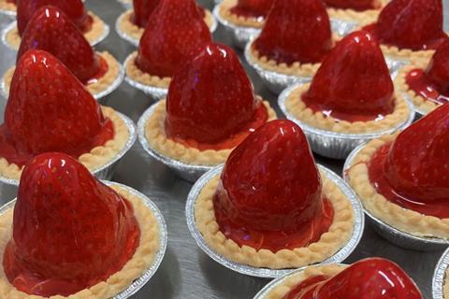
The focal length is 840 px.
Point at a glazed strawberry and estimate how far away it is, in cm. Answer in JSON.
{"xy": [268, 185], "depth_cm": 35.1}
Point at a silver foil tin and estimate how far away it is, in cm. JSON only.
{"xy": [266, 270], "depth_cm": 35.0}
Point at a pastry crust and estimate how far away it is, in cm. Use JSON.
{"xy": [281, 256], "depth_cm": 35.2}
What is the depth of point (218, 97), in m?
0.404
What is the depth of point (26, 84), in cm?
38.7
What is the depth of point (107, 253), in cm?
34.4
